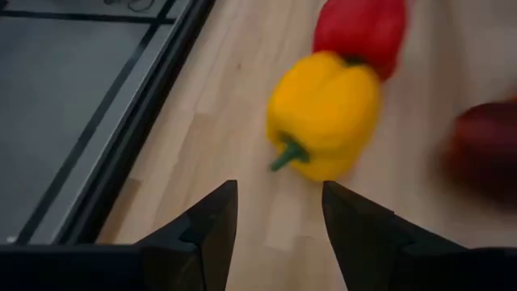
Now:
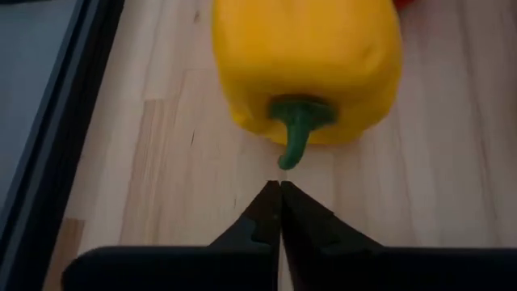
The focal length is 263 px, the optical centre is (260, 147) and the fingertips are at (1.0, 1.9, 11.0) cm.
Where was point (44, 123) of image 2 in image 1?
[127, 121]
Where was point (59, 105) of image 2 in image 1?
[140, 107]
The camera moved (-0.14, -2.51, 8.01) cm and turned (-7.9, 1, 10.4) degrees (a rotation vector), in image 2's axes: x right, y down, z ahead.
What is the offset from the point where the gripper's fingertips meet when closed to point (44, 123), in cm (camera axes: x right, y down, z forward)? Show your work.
Match in image 1: (127, 121)
Lens distortion: small
Corrected for the turn = (127, 121) rotated by (7.9, -1, -10.4) degrees = (113, 109)
Shift in x = 113 - 44 = 69 px
Pixels from centre = 113 - 260 = -147 px
Depth = (focal length × move right - pixels from centre × move ahead) / shift = (263 × (-0.14) - (-147) × 8.01) / 69 = (-36.82 - (-1177.47)) / 69 = 1140.65 / 69 = 16.5 cm
Right of the camera ≈ -13.8 cm
Down from the camera ≈ -1.6 cm
From the fingertips = (right, down, depth) - fingertips = (-13.8, -1.6, 16.5) - (1.0, 1.9, 11.0) = (-14.8, -3.5, 5.5) cm
If I closed now, would that point be between the fingertips? no
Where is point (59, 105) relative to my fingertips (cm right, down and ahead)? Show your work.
Match in image 1: (140, 107)
Lens distortion: small
Corrected for the turn = (140, 107) rotated by (7.9, -1, -10.4) degrees = (122, 92)
Shift in x = 122 - 59 = 63 px
Pixels from centre = 122 - 260 = -138 px
Depth = (focal length × move right - pixels from centre × move ahead) / shift = (263 × (-0.14) - (-138) × 8.01) / 63 = (-36.82 - (-1105.38)) / 63 = 1068.56 / 63 = 17.0 cm
Right of the camera ≈ -13.2 cm
Down from the camera ≈ -2.8 cm
From the fingertips = (right, down, depth) - fingertips = (-13.2, -2.8, 17.0) - (1.0, 1.9, 11.0) = (-14.2, -4.7, 6.0) cm
If I closed now, would that point be between the fingertips? no
